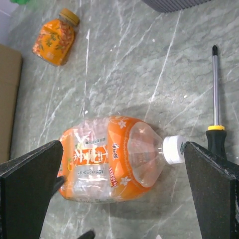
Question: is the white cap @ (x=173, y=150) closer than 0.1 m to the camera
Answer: no

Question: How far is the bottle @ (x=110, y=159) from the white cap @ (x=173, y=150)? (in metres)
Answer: 0.073 m

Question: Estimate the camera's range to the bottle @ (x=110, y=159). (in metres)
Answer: 0.249 m

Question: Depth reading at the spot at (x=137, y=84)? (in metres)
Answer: 0.331 m

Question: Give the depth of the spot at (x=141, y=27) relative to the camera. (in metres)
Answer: 0.343 m

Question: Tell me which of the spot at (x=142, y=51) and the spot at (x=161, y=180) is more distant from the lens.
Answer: the spot at (x=142, y=51)

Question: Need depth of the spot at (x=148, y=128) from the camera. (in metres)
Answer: 0.264 m

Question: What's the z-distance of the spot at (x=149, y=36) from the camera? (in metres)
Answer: 0.329 m

